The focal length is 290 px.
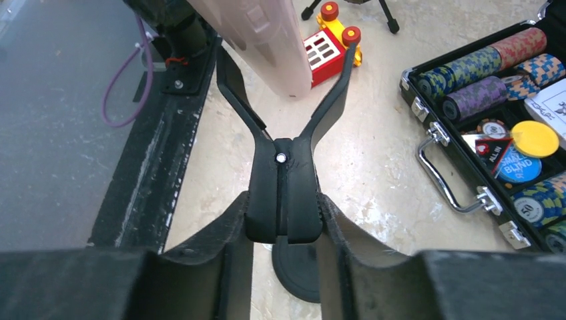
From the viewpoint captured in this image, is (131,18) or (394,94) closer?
(394,94)

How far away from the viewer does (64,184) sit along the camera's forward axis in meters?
0.441

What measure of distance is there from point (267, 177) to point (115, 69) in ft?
1.772

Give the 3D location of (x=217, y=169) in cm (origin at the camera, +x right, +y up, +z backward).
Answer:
(-10.2, -0.8, -42.1)

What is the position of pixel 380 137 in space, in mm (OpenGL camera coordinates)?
(128, 37, -405)

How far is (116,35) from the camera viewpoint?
1.850 feet

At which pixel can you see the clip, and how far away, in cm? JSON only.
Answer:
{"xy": [283, 167], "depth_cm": 12.5}

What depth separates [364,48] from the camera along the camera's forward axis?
47.2cm

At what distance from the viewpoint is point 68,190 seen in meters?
0.435

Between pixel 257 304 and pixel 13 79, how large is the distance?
0.633m

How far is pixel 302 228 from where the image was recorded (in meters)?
0.113

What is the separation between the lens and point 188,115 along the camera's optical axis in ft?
1.527

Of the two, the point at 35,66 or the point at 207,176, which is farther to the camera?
the point at 35,66

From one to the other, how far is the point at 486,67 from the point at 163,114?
47.6cm

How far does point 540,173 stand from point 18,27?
3.206 ft

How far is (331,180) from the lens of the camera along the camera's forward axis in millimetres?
390

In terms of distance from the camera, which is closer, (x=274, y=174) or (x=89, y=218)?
(x=274, y=174)

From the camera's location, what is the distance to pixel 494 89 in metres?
0.358
